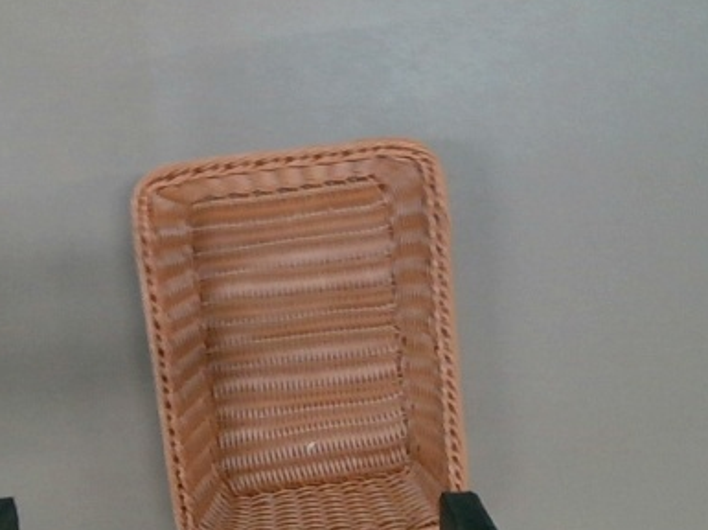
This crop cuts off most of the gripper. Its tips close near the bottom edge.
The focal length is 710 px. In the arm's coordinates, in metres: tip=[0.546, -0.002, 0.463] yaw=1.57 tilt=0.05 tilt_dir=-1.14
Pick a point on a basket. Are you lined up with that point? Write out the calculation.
Basket: at (296, 267)
Where the gripper would land: (285, 248)
Offset right in the image ~ 0.010 m
Offset up in the image ~ -0.016 m
Image right, in the arm's axes = (cos(yaw), sin(yaw)) = (cos(1.57), sin(1.57)) = (0.001, 1.000)
Image up, in the arm's axes = (-sin(yaw), cos(yaw)) = (-1.000, 0.001)
Move = offset right * image right + offset up * image up = 0.010 * (0.001, 1.000) + (-0.016) * (-1.000, 0.001) = (0.016, 0.010) m
Target = tip + move = (0.546, -0.002) + (0.016, 0.010) = (0.562, 0.008) m
Distance to move = sqrt(0.016**2 + 0.010**2) = 0.019 m
Lined up (within 0.02 m)? 0.019 < 0.02, so yes
